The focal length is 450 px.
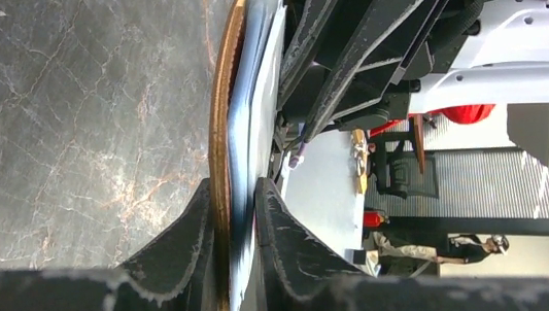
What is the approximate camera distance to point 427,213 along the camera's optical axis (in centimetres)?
414.6

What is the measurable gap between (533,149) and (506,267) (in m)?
3.578

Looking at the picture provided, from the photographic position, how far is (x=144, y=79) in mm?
286

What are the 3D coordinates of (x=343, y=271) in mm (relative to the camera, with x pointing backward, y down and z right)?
(-76, 19, 11)

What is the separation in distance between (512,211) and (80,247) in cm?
447.1

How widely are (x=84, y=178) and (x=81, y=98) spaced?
0.143 ft

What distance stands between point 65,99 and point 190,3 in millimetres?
157

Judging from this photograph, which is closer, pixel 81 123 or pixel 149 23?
pixel 81 123

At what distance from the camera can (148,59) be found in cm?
29.0

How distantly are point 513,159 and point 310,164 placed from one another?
13.666ft

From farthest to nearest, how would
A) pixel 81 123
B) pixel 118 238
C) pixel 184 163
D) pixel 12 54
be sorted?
1. pixel 184 163
2. pixel 118 238
3. pixel 81 123
4. pixel 12 54

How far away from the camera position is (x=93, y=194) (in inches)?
9.43

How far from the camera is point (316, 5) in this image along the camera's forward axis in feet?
0.601

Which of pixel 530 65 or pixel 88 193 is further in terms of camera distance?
pixel 530 65

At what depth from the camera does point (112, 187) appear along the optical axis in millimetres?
255

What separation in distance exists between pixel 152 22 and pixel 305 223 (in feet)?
1.212

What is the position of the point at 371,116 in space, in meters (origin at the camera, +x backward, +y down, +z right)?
(-0.443, -0.039, 0.094)

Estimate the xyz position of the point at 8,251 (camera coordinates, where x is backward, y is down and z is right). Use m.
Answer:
(-0.191, 0.043, -0.118)

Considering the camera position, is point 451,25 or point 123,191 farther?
point 451,25

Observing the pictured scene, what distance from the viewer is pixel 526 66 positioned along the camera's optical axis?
395mm

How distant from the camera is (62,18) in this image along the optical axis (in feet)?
0.725

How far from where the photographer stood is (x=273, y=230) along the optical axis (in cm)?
9.6

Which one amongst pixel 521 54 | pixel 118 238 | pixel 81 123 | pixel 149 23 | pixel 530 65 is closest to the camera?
pixel 81 123
